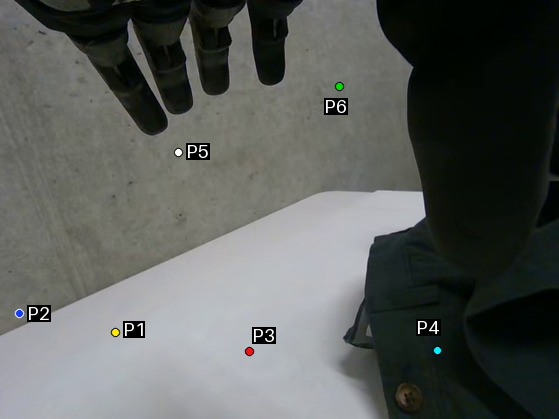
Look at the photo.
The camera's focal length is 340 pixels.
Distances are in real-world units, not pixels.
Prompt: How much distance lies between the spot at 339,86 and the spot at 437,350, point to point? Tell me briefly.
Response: Close to 900 millimetres.

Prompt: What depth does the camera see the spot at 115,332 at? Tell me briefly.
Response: It's about 458 millimetres away.

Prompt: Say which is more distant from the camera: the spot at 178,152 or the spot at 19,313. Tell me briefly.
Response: I'd go with the spot at 178,152.

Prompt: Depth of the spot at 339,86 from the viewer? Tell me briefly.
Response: About 1016 millimetres.

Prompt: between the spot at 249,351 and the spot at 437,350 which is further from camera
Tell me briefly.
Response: The spot at 249,351, it's more distant.

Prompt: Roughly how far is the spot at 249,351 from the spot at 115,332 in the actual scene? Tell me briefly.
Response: approx 212 millimetres

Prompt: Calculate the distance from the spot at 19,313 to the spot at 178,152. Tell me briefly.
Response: 383 millimetres or so.

